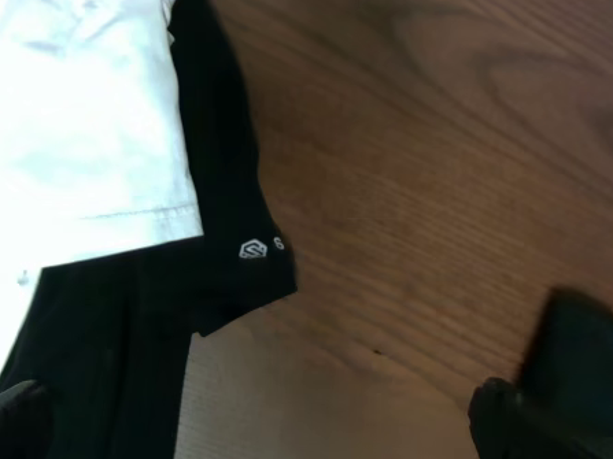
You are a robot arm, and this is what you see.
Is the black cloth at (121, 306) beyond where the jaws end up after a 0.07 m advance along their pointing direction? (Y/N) Y.
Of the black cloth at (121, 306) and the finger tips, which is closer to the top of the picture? The black cloth at (121, 306) is nearer the top of the picture than the finger tips.
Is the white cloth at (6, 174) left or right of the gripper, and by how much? 0.156 m left.
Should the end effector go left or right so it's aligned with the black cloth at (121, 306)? From what I can see, left.
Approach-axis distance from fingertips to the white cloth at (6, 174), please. It's 0.188 m.
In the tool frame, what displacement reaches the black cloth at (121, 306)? Move 0.090 m left, 0.086 m down and 0.166 m forward.
